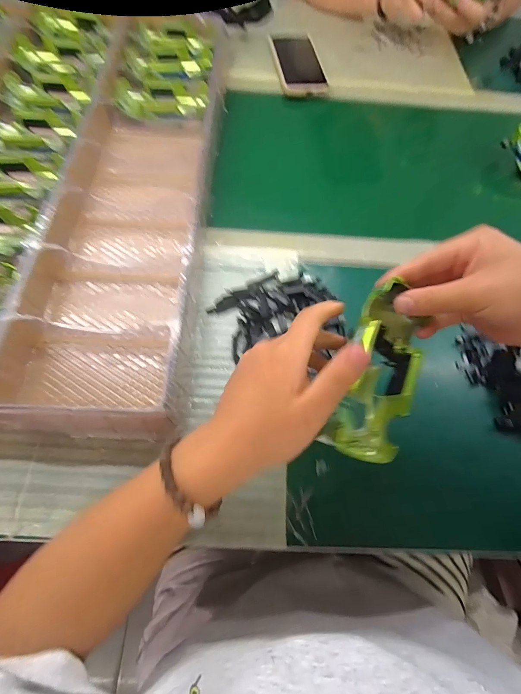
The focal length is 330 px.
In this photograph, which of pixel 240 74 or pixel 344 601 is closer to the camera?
pixel 344 601

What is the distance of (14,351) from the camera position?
0.957 ft

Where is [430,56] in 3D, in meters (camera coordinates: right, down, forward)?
(0.310, -0.530, 0.600)

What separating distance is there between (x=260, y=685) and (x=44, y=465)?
237mm

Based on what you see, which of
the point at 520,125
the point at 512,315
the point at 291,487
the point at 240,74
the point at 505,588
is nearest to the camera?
the point at 512,315

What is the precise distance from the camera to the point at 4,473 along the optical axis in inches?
11.27

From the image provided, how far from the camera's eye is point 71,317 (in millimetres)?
335

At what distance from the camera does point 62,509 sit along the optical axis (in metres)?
0.28

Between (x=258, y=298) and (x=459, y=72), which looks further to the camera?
(x=459, y=72)

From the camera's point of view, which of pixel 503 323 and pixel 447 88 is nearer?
pixel 503 323

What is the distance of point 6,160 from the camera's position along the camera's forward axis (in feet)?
1.27

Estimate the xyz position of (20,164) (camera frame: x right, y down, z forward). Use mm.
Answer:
(-289, -219, 397)

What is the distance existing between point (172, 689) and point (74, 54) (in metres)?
0.74

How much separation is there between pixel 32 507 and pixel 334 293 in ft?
1.16

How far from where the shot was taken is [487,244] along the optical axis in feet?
0.74

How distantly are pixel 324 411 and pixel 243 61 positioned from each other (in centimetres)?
62.5

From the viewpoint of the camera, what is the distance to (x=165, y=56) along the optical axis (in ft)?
1.64

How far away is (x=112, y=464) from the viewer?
295 mm

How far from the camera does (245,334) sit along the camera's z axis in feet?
1.14

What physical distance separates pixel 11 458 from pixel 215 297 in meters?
0.24

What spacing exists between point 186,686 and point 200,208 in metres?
0.40

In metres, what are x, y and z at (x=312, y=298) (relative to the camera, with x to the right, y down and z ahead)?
(0.057, -0.054, 0.365)

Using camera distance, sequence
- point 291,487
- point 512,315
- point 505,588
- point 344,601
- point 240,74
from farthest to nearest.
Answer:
point 505,588 → point 240,74 → point 344,601 → point 291,487 → point 512,315
